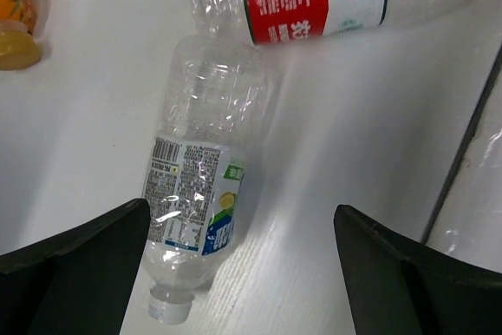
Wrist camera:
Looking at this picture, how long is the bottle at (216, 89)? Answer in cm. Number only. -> 21.5
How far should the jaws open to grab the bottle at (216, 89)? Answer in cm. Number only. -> 6.0
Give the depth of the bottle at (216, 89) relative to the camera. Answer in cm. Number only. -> 27.8
